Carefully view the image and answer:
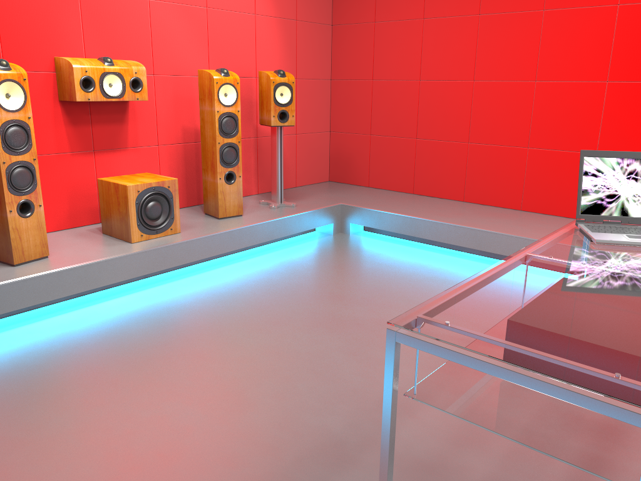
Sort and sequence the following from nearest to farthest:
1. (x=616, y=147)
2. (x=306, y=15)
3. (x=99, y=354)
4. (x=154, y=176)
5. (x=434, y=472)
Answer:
(x=434, y=472) → (x=99, y=354) → (x=154, y=176) → (x=616, y=147) → (x=306, y=15)

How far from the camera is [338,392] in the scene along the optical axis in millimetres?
2250

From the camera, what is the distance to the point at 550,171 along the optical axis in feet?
14.0

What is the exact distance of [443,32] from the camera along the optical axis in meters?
4.59

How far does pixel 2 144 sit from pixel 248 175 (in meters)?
2.28

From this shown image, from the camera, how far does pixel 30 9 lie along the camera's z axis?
3.28 m

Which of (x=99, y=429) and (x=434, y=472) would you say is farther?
(x=99, y=429)

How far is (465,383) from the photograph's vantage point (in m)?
1.40

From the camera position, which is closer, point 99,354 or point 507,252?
point 99,354

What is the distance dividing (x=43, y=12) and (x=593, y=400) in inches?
141

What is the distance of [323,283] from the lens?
3.49 meters

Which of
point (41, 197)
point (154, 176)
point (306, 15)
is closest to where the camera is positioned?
point (41, 197)

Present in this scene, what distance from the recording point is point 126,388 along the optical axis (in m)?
2.25

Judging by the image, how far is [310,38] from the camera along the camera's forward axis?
16.8 ft

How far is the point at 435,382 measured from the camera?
140 cm

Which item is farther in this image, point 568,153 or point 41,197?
point 568,153

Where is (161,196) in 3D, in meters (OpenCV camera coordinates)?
(-1.00, -0.27, 3.48)

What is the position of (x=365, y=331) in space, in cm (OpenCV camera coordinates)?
(23, 46, 282)

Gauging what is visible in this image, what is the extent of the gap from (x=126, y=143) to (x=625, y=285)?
3.35 meters

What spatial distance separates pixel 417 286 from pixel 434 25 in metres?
2.41

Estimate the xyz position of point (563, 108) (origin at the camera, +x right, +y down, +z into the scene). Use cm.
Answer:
(180, -98, 410)

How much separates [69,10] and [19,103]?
0.95 meters

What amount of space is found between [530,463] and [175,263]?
2.34 meters
